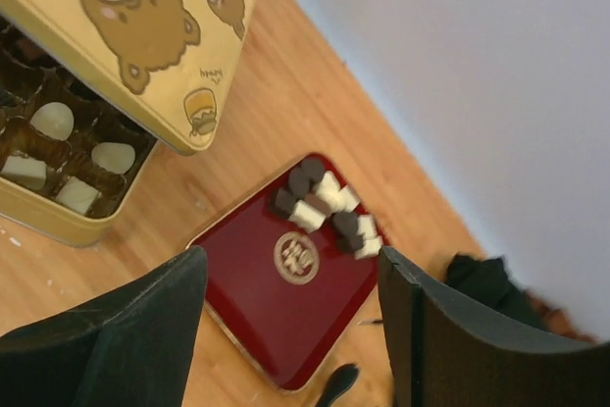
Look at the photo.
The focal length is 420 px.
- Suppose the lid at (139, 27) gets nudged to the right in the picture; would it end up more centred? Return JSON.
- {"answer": "yes"}
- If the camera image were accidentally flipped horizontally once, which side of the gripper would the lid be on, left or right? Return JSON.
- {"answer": "right"}
